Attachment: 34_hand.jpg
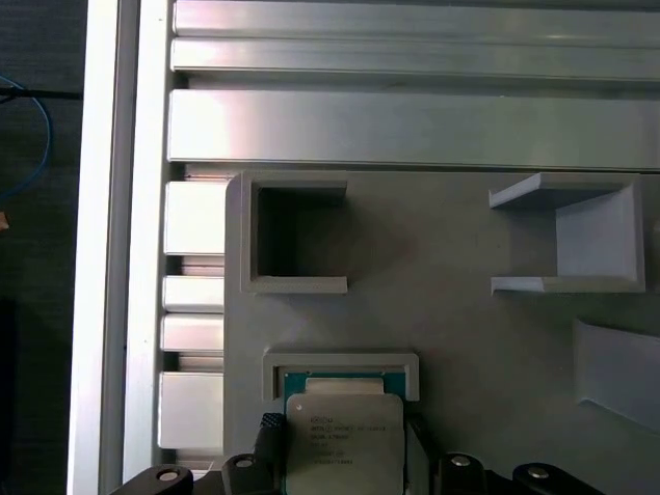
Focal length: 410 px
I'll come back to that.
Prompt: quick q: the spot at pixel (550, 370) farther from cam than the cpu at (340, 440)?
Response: Yes

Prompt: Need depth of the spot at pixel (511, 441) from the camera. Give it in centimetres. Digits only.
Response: 16.2

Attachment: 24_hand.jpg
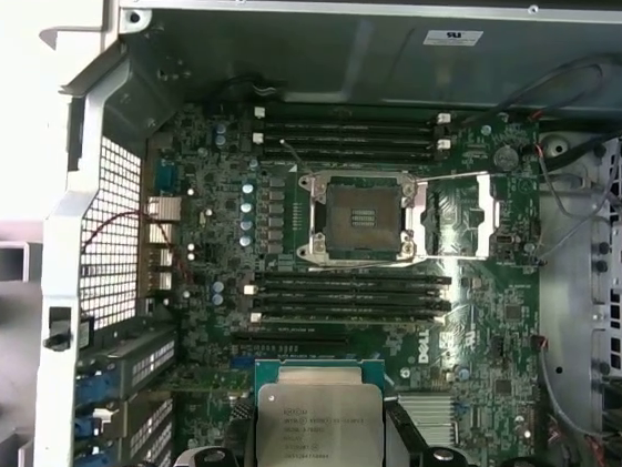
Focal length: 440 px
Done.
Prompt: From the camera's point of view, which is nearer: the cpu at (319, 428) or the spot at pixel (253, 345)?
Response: cpu at (319, 428)

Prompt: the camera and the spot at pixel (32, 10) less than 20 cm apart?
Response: No

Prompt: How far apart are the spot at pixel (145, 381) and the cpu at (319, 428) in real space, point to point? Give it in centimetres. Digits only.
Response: 16.4

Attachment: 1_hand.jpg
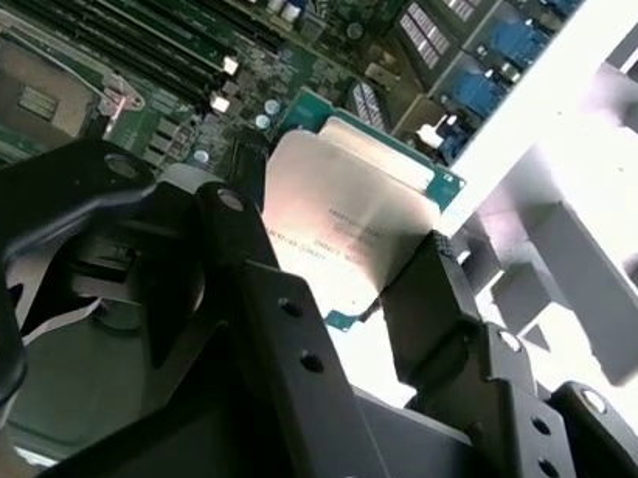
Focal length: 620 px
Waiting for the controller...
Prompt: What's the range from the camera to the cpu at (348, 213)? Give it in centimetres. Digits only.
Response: 14.8

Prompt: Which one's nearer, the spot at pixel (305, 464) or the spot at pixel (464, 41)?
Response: spot at pixel (305, 464)

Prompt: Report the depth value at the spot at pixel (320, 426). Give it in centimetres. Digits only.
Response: 7.1

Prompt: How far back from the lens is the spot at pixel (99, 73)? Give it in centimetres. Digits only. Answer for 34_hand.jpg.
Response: 17.4

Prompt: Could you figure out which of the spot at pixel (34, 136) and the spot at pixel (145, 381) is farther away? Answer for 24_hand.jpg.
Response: spot at pixel (34, 136)

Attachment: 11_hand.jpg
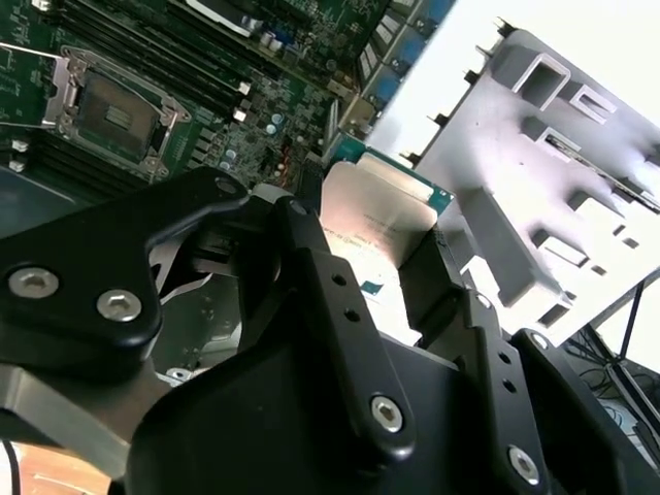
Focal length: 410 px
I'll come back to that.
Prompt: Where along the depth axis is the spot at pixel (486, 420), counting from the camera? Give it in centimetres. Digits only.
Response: 7.5

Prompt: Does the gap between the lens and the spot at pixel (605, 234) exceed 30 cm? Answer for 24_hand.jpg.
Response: Yes

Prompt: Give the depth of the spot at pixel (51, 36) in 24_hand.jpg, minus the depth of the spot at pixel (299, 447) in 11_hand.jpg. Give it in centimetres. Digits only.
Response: 14.8

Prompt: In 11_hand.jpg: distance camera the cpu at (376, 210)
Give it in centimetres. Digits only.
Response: 14.4

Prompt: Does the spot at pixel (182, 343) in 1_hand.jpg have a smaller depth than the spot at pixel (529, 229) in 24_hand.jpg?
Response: Yes

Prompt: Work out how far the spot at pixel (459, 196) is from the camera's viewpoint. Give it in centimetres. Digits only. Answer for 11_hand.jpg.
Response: 37.6

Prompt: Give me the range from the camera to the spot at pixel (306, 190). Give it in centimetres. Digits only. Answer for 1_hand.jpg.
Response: 14.4

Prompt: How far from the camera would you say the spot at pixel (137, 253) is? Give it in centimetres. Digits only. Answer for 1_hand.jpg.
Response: 11.0

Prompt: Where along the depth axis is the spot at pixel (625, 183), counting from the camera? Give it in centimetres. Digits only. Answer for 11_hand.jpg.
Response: 36.3

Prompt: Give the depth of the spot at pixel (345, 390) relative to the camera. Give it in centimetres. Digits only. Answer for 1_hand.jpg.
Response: 7.9

